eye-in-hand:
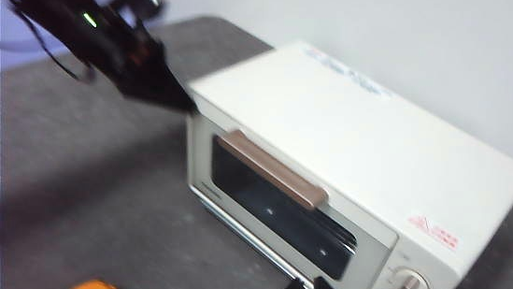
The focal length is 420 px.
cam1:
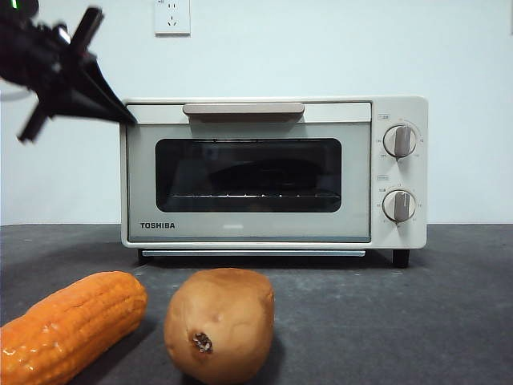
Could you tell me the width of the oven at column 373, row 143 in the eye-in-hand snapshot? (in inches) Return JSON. {"estimate_in": 13.8}
